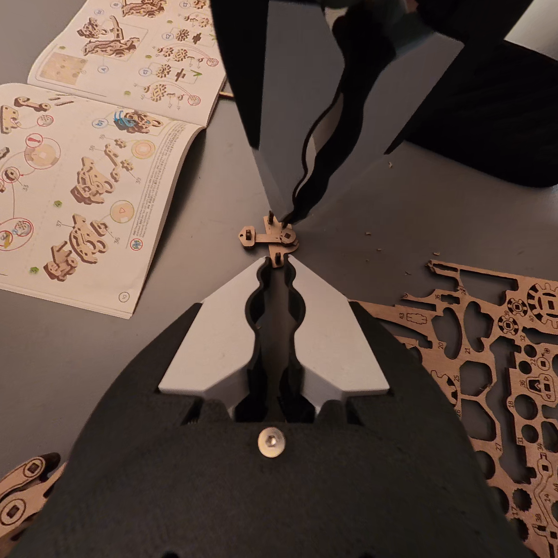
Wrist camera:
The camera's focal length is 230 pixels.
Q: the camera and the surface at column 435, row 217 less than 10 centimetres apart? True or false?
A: False.
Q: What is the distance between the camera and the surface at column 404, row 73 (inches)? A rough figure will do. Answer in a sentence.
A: From the lens, the surface at column 404, row 73 is about 3 inches away.
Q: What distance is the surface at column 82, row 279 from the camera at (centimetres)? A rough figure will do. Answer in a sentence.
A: The surface at column 82, row 279 is at a depth of 14 centimetres.
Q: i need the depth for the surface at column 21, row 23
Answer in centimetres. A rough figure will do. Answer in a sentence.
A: The surface at column 21, row 23 appears at a camera distance of 20 centimetres.
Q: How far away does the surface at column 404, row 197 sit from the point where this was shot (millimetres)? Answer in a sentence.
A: The surface at column 404, row 197 lies at roughly 177 millimetres from the camera.
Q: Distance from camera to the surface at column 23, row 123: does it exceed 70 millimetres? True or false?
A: True.
